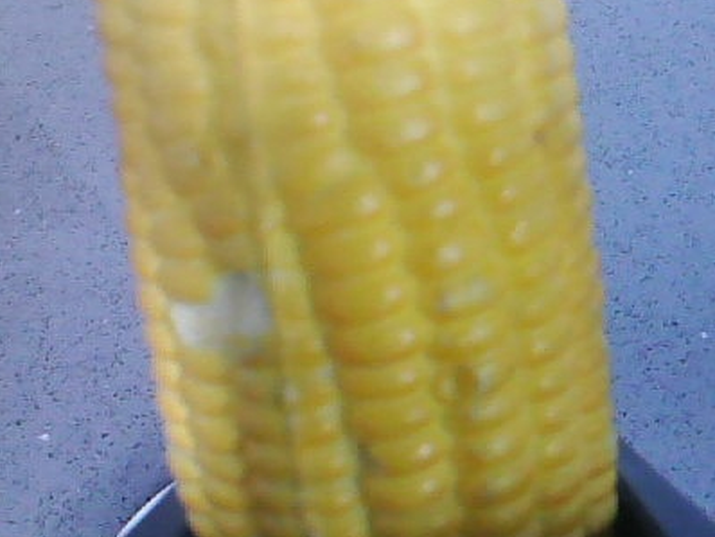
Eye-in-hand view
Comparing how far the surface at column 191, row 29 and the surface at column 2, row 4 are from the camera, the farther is the surface at column 2, row 4.
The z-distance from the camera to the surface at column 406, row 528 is 8.7 centimetres.
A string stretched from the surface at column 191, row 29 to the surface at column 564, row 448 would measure 5.4 centimetres.
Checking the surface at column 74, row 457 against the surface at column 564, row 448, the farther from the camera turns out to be the surface at column 74, row 457.
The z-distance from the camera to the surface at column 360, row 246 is 8.1 centimetres.
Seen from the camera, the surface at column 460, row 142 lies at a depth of 8.1 centimetres.
